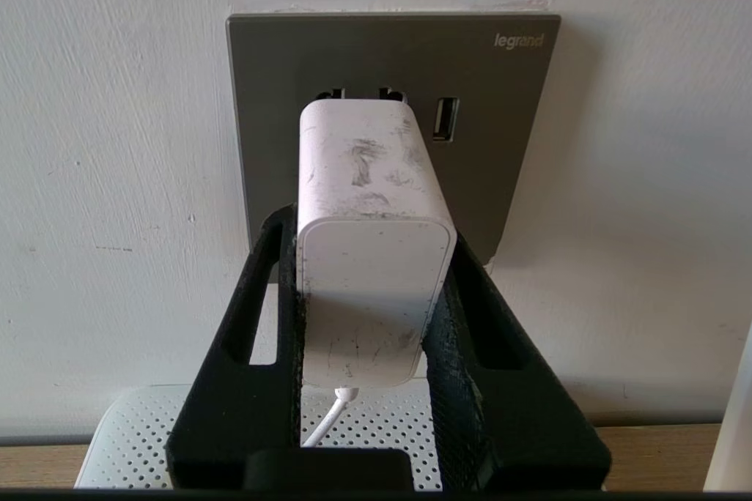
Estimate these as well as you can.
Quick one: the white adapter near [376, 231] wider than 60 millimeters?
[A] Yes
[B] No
[B]
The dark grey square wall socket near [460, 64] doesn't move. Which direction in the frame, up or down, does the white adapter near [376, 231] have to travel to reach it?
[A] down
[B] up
[B]
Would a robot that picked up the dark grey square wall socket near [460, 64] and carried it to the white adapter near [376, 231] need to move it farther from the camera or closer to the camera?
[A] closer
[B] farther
[A]
